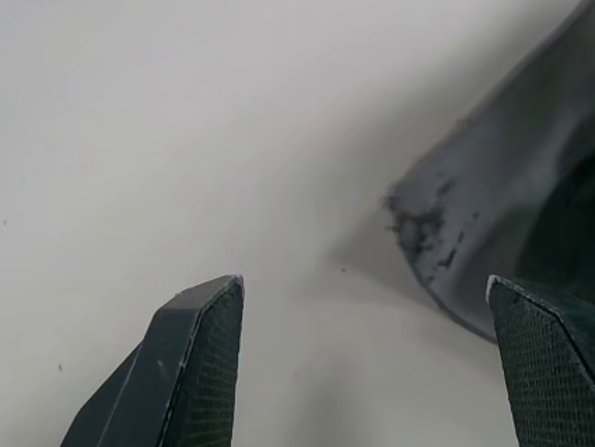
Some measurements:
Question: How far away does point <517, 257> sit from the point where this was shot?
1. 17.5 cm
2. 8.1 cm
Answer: 1.

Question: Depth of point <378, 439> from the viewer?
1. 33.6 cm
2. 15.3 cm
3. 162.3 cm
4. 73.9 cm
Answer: 2.

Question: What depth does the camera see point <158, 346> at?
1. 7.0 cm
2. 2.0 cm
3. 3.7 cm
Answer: 1.

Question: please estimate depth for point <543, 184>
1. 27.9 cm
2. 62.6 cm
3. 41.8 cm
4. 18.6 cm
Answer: 4.

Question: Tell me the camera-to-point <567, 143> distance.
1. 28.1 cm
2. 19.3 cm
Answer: 2.

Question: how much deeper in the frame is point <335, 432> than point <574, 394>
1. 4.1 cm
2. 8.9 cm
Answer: 2.

